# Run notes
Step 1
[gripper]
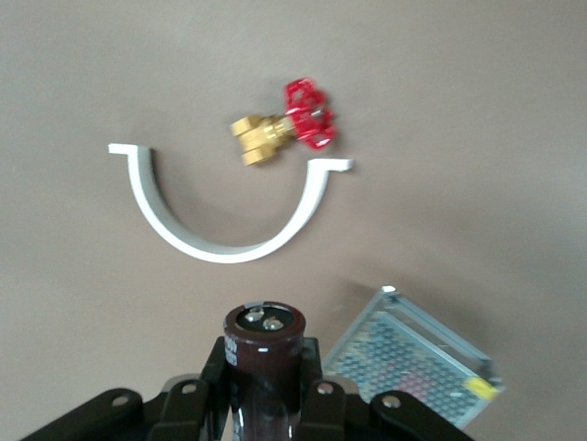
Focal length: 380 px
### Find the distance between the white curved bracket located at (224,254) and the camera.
Depth: 32 centimeters.

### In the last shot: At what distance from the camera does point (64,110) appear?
Estimated at 35 centimeters.

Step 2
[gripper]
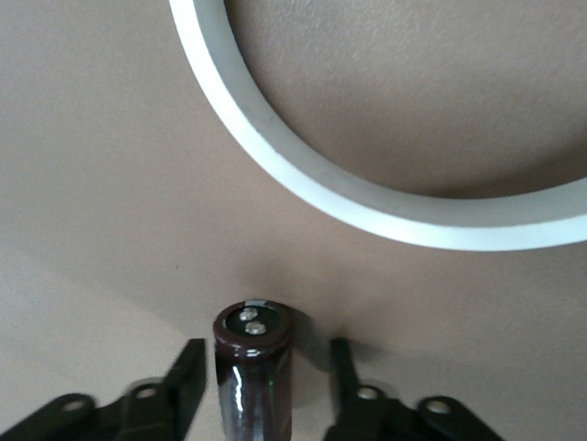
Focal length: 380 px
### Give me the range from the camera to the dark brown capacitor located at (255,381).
Around 13 centimeters.

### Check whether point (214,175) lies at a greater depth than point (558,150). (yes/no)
Yes.

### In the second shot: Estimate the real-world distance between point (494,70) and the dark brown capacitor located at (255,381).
That's roughly 12 centimeters.

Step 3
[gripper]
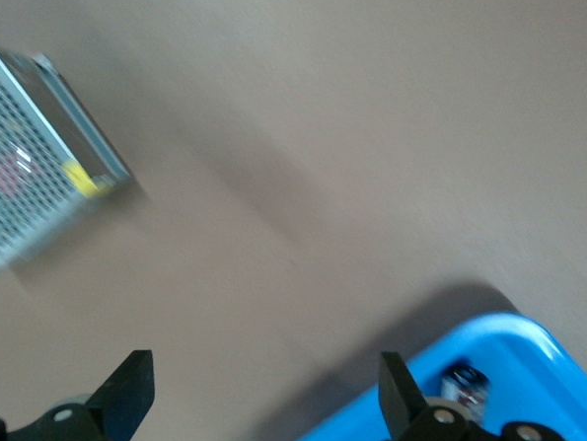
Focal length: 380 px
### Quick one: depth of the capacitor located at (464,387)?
I'd say 24 centimeters.

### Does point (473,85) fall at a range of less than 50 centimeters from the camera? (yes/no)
Yes.

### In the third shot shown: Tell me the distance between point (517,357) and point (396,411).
The distance is about 19 centimeters.

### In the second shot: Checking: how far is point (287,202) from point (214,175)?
Roughly 3 centimeters.

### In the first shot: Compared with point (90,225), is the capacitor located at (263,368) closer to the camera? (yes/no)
Yes.

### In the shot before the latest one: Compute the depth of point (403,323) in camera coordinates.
Looks like 14 centimeters.

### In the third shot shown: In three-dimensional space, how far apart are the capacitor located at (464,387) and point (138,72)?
Roughly 30 centimeters.

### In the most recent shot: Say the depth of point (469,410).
It's roughly 24 centimeters from the lens.

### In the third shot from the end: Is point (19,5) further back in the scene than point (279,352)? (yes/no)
Yes.

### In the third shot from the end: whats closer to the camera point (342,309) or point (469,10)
It looks like point (469,10) is nearer.

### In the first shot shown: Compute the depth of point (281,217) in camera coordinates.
Maybe 32 centimeters.

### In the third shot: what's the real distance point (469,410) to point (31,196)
Around 31 centimeters.

